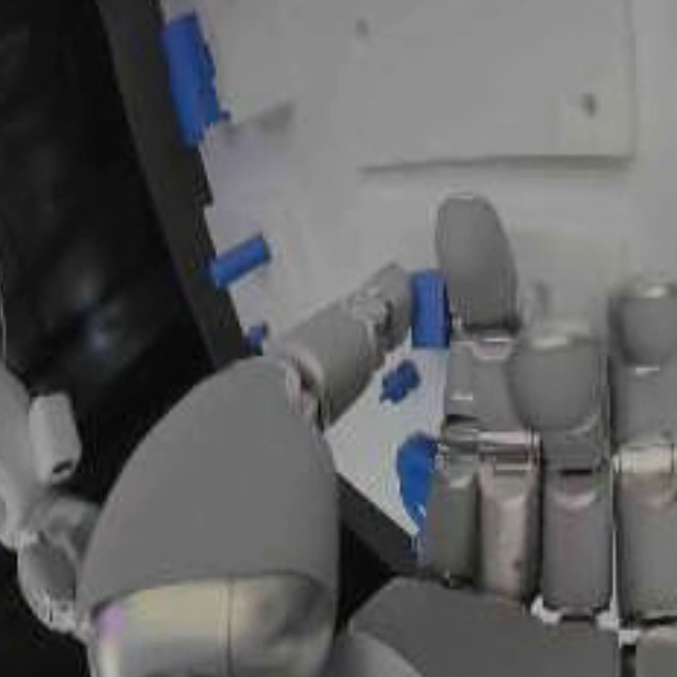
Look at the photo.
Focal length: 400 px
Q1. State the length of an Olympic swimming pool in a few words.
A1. 50 metres long.

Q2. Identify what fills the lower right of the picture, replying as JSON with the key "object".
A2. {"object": "grey robot hand with jointed fingers"}

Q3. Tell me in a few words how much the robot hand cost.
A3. Can't tell from the photo.

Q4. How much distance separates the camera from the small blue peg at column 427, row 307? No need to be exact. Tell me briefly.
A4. Estimated at 13 centimetres.

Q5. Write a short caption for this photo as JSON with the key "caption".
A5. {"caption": "A grey robot hand reaches over a pale surface scattered with blue pieces"}

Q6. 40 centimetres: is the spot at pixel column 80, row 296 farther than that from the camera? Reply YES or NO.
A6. YES

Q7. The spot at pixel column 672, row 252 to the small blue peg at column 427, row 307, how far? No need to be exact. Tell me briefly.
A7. ~8 centimetres

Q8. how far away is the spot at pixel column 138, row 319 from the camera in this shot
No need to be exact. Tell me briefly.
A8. Looks like 73 centimetres.

